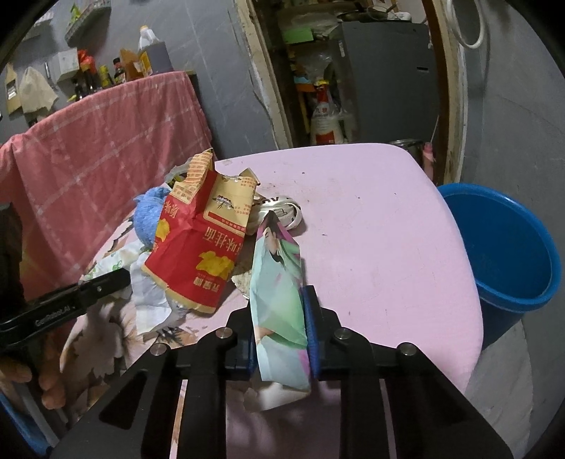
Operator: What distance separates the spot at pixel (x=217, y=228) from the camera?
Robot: 5.3 inches
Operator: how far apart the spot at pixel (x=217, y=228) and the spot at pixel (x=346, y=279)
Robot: 3.5 inches
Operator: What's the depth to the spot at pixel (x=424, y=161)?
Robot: 32.3 inches
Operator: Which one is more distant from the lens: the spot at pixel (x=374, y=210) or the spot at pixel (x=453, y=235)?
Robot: the spot at pixel (x=374, y=210)
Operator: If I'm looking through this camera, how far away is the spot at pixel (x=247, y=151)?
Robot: 30.6 inches
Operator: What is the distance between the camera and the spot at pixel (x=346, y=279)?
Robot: 5.3 inches
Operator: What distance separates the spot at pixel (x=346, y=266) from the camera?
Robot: 5.6 inches
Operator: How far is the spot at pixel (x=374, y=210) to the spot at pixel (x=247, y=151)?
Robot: 27.6 inches
